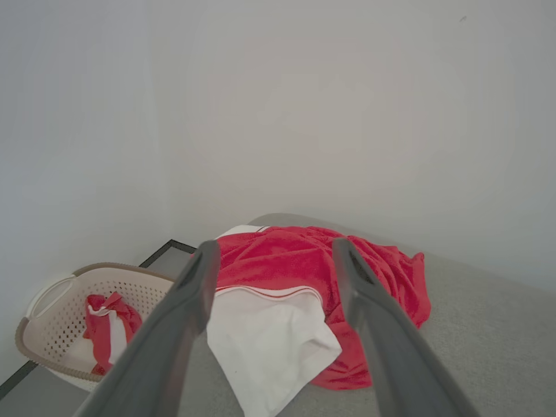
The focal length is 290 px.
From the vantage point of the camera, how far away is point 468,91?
43.8 centimetres

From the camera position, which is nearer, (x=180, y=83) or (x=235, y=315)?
(x=235, y=315)

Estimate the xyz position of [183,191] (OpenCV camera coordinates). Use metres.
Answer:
(-0.263, -0.048, 0.799)

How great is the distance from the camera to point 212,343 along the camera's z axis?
0.291 metres

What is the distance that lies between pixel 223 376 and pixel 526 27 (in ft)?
1.952

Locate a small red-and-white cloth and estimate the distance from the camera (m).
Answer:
(102, 324), 0.634 m

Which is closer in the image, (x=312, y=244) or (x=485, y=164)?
(x=312, y=244)

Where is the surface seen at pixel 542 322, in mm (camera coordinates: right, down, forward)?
(344, 149, 359)

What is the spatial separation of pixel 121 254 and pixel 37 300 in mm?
228

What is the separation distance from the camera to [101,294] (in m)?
0.675

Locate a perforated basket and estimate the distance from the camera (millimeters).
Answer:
(50,333), 581 millimeters

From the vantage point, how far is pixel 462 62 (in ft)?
1.387

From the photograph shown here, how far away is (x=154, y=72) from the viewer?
0.643 m

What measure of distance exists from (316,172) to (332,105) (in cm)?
14.4

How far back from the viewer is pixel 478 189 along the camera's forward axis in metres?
0.503

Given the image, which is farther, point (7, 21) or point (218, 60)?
point (218, 60)

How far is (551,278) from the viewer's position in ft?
1.737

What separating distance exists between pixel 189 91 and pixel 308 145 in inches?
11.74

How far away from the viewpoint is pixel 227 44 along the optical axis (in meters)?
0.549
